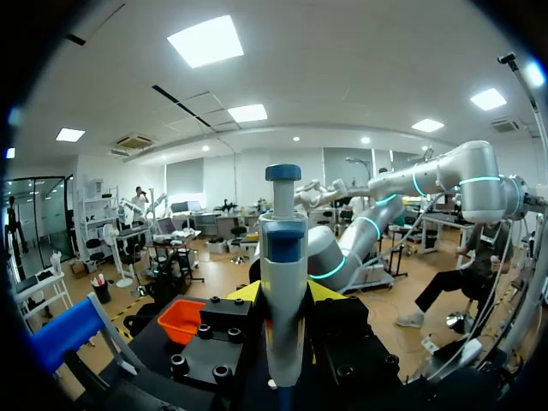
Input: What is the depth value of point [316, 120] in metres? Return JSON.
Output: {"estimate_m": 3.27}
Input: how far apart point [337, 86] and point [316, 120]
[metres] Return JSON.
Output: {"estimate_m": 1.34}
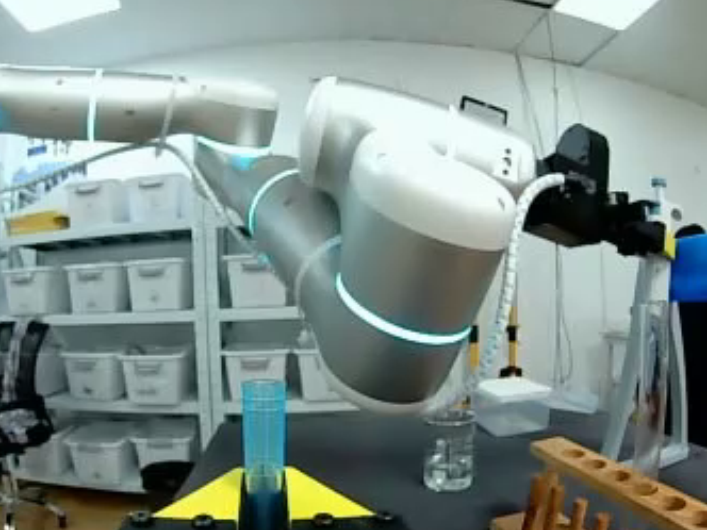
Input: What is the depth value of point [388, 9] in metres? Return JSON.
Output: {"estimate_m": 2.35}
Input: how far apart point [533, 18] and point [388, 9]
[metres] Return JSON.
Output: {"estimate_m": 0.93}
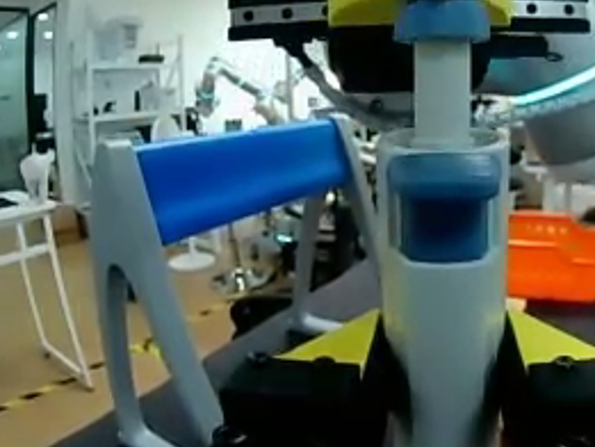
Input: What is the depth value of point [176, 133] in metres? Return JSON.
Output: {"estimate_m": 3.18}
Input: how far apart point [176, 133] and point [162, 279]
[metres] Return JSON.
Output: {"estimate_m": 3.03}
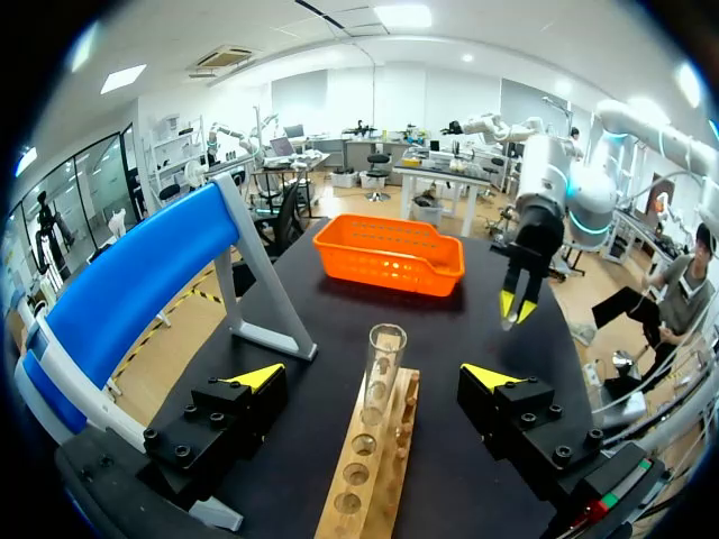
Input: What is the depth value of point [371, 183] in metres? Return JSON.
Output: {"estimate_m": 3.40}
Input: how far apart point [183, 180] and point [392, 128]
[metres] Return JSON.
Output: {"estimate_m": 4.24}
